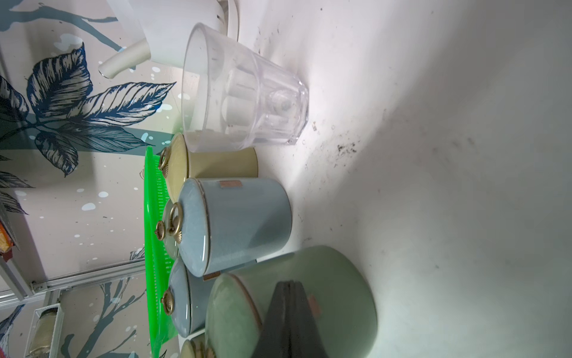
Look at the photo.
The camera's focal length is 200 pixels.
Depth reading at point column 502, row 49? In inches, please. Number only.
3.4
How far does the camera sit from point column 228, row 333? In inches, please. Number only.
3.9
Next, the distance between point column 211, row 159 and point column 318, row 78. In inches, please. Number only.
5.2
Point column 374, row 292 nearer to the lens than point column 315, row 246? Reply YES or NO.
YES
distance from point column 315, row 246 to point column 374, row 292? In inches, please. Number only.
2.0
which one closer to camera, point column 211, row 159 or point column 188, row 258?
point column 188, row 258
